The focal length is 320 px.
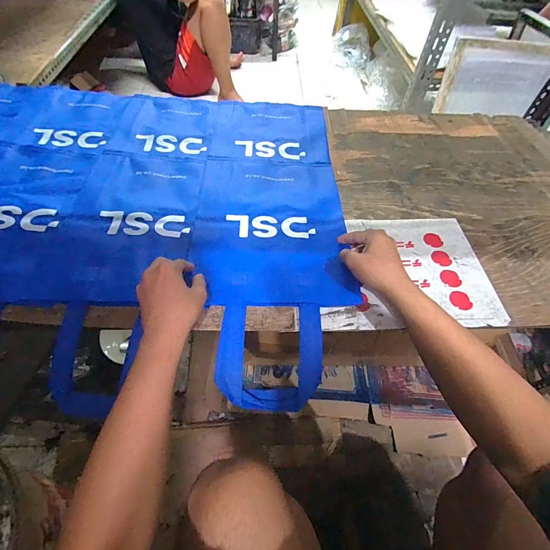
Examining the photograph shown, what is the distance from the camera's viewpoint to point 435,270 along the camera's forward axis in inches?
19.71

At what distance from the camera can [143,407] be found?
0.305m

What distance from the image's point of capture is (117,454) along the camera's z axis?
282 millimetres

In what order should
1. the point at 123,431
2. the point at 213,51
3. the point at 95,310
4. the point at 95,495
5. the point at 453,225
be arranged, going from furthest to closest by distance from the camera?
the point at 213,51 → the point at 453,225 → the point at 95,310 → the point at 123,431 → the point at 95,495

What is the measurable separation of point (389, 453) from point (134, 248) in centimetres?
73.0

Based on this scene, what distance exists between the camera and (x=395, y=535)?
68.0cm

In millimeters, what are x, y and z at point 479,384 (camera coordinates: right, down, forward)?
(209, 112, 330)

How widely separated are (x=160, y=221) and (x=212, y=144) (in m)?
0.249

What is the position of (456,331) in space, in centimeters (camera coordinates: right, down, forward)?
(20.5, 6.3, 36.3)

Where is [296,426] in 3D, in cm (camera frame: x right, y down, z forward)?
(5.3, 36.7, 78.0)

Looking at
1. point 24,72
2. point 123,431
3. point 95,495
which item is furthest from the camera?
point 24,72

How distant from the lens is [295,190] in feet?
1.959

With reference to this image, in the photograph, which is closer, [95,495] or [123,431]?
[95,495]

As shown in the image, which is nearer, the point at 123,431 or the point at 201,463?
the point at 123,431

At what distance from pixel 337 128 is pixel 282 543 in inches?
30.02

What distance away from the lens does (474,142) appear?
74.8 centimetres

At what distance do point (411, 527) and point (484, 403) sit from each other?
556 mm

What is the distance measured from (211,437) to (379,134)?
31.78 inches

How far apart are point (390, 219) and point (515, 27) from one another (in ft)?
5.003

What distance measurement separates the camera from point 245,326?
421 mm

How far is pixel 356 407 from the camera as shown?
0.800 m

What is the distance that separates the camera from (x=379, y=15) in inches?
62.42

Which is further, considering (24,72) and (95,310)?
(24,72)
